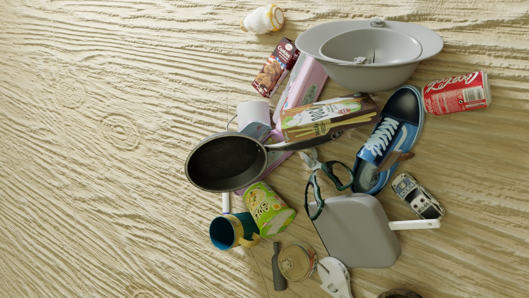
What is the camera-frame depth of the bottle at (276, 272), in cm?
91.9
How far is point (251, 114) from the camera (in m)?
0.898
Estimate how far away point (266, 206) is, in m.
0.859
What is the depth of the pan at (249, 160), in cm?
84.8
